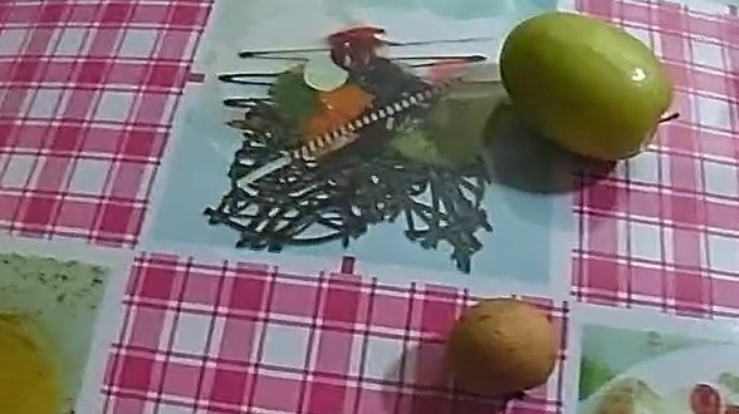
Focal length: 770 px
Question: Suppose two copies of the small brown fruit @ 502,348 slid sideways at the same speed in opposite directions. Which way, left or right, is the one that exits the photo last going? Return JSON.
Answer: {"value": "left"}

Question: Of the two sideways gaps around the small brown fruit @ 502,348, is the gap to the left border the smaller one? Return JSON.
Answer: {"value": "no"}

